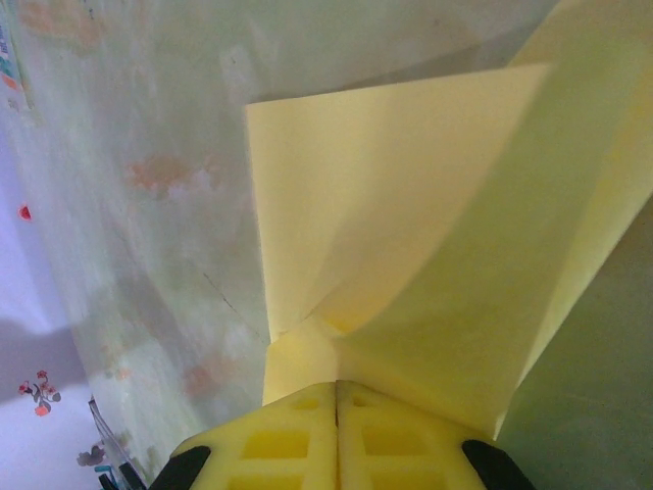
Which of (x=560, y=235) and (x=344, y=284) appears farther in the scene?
(x=344, y=284)

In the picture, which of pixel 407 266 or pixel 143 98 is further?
pixel 143 98

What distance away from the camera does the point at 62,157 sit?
267mm

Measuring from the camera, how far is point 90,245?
0.277 metres

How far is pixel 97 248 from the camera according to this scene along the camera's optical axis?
0.860 feet

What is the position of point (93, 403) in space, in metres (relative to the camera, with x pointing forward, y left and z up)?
(0.644, 0.387, -0.259)

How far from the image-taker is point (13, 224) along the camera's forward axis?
59.3cm

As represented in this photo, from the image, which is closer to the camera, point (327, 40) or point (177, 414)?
point (327, 40)

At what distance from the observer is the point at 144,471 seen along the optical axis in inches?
15.50

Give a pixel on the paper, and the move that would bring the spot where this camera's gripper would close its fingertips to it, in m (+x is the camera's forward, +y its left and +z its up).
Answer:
[408,204], offset (-0.027, -0.011, 0.043)

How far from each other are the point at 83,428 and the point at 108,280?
1.763ft

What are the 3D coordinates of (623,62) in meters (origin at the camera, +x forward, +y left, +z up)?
(0.041, -0.031, 0.019)

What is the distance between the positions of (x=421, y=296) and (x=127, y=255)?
0.616 ft

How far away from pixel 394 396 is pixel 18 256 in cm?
70.6

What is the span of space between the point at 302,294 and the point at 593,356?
2.40 inches

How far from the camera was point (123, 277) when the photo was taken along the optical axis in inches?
8.95

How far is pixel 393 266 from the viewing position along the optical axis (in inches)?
2.84

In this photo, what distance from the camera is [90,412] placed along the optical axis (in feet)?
2.142
